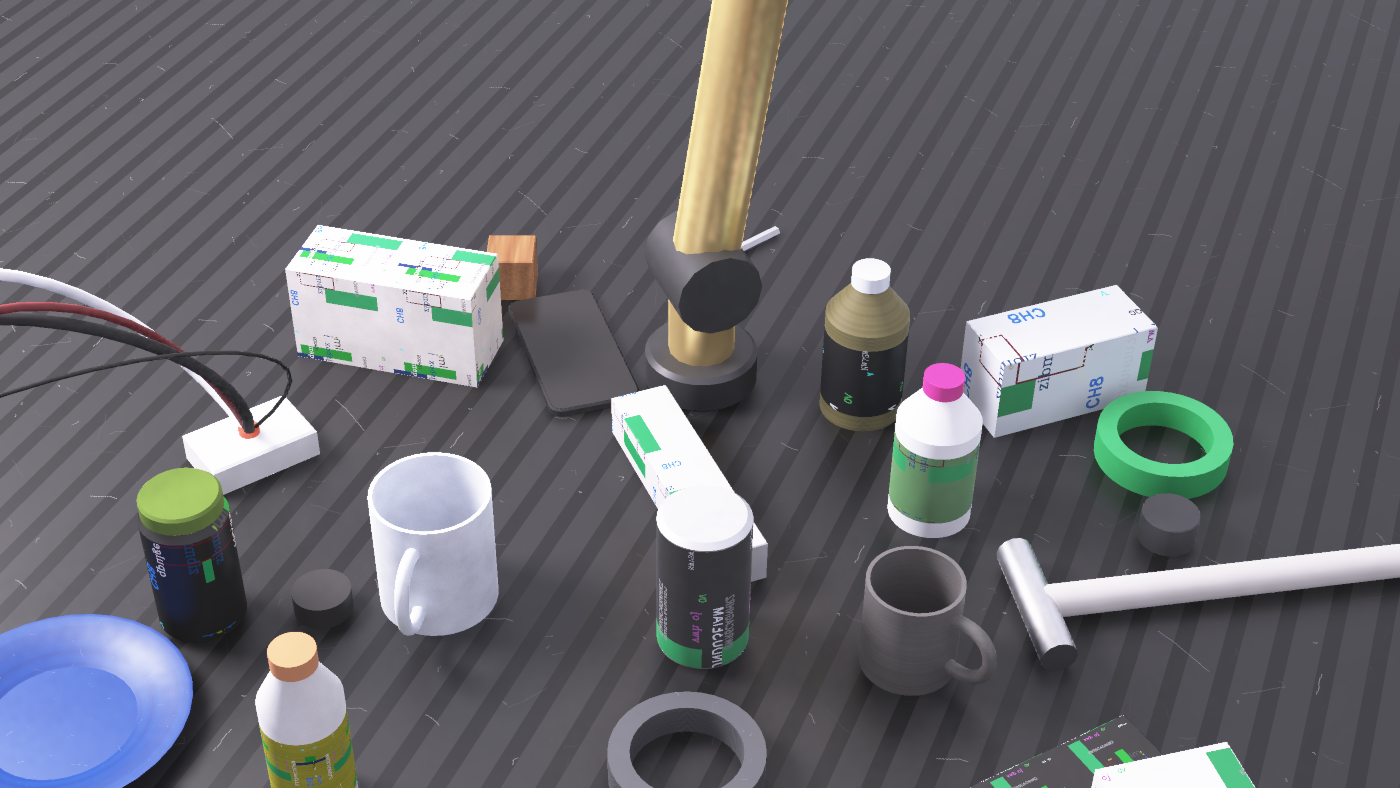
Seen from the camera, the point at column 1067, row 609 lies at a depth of 1.4 m.
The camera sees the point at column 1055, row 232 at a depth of 1.8 m.
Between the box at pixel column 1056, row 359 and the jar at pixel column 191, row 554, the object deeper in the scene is the box.
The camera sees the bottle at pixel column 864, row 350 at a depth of 1.5 m.
